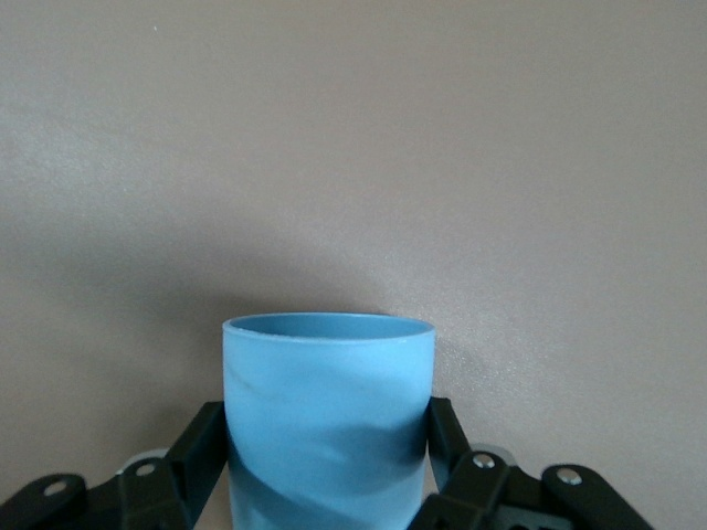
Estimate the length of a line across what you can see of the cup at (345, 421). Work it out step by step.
True size ~ 6.5 cm
Edges: (227, 421), (425, 421)
Apparent size = 425 - 227 = 198 px
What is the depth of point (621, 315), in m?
0.199
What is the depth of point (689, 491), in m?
0.193
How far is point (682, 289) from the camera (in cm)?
20.1
